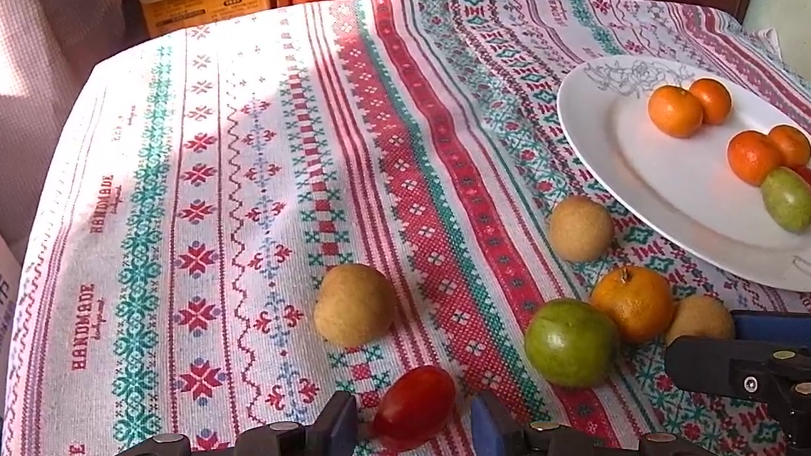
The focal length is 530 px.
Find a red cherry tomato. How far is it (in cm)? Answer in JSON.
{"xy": [415, 408], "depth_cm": 16.0}
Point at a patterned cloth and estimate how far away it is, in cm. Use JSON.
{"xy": [229, 161], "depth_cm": 25.2}
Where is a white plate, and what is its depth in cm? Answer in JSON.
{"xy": [685, 190], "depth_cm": 25.0}
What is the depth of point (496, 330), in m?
0.198
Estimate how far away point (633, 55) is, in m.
0.324
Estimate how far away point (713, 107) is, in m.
0.282
